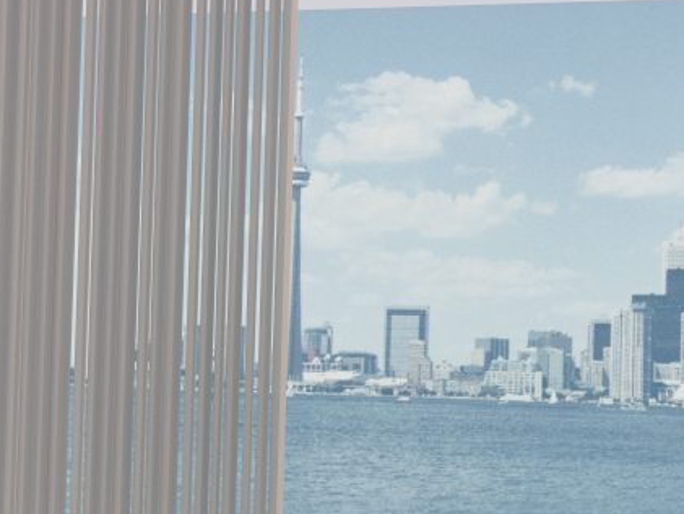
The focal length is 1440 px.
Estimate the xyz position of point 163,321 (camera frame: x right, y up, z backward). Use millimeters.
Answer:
(-332, -119, -2665)

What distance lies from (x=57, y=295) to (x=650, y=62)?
30.5 meters

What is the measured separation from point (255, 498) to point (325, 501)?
29740mm

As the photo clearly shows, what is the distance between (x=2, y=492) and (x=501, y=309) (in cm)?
2957

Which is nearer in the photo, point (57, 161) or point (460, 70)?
point (57, 161)

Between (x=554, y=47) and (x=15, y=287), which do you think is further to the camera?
(x=554, y=47)

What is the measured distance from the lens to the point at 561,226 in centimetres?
3180

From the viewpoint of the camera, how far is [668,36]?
104ft

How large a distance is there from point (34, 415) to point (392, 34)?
30755 millimetres

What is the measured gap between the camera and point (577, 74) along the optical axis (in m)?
32.1

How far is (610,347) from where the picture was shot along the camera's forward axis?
31353mm

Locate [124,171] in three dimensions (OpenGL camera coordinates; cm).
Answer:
(-40, 15, -263)

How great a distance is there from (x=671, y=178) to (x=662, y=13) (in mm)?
3553

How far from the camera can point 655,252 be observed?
103 feet

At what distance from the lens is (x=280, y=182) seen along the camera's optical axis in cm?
273

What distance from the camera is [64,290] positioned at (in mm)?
2574

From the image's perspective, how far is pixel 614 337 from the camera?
31.3 m

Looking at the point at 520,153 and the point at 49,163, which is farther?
the point at 520,153

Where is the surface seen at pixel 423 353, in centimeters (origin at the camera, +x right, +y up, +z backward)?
(179, -215, -3197)

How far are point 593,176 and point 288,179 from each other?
1166 inches

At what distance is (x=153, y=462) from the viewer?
2.60 m
